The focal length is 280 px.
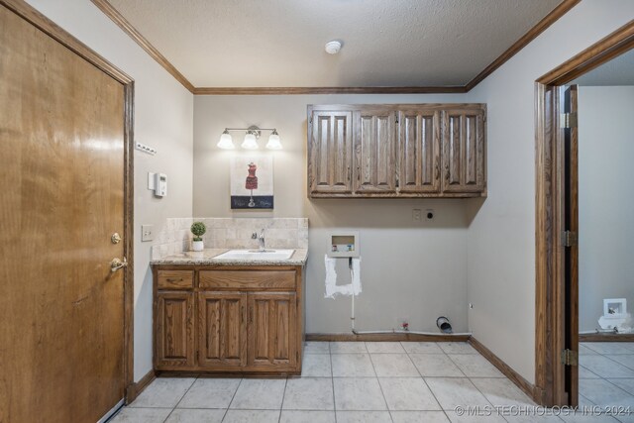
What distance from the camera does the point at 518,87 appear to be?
200cm

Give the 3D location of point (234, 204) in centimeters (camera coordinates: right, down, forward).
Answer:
(-79, -7, 269)

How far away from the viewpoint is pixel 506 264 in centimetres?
213

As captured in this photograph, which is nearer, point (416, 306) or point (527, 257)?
point (527, 257)

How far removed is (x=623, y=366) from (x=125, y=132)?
403 cm

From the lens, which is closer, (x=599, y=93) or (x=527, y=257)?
(x=527, y=257)

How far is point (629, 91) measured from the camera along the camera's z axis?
8.38 feet

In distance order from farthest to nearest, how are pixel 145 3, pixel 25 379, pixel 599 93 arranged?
pixel 599 93
pixel 145 3
pixel 25 379

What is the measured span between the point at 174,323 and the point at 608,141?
159 inches

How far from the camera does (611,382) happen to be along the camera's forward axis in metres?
2.00

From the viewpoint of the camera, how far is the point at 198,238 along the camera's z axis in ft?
8.11

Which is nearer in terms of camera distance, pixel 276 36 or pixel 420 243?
pixel 276 36

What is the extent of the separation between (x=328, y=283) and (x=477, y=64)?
89.6 inches

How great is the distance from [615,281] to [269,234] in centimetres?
323

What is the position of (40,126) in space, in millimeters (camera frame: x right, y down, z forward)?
(-1222, -376, 1237)

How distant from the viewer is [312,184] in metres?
2.38

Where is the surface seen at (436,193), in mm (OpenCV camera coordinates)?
(1008, -151, 2367)

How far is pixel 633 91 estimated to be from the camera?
8.37ft

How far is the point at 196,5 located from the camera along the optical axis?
63.1 inches

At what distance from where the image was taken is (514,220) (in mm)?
2047

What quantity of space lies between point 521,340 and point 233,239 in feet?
7.99

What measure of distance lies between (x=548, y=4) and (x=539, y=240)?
138 centimetres

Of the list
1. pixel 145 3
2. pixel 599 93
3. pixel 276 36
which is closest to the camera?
pixel 145 3
